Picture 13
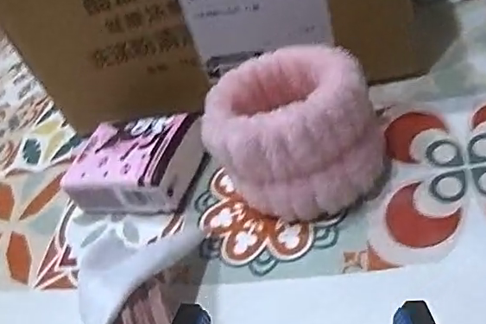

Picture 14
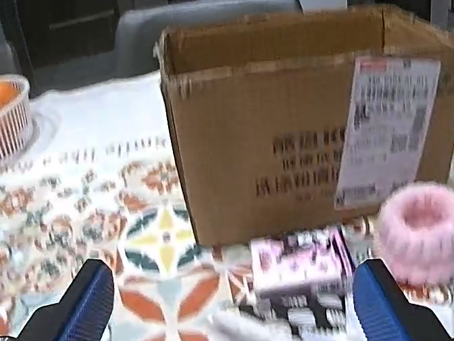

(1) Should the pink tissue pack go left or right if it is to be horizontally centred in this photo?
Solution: left
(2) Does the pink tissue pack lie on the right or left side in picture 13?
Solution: left
